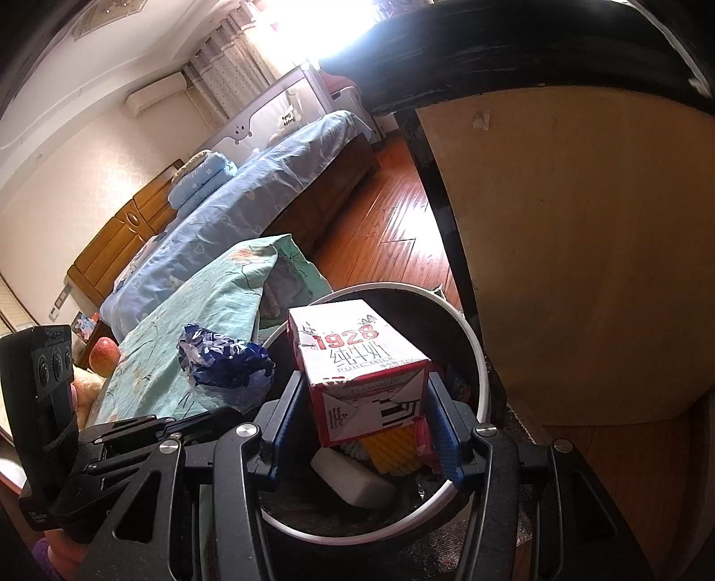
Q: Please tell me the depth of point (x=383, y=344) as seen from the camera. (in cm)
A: 11.8 centimeters
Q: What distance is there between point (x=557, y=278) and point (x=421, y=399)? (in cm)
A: 16.5 centimeters
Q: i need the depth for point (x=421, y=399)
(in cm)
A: 10.8 centimeters
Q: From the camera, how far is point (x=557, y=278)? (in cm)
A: 18.3 centimeters
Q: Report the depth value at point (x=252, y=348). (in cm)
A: 16.2 centimeters
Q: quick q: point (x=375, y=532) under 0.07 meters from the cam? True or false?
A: False
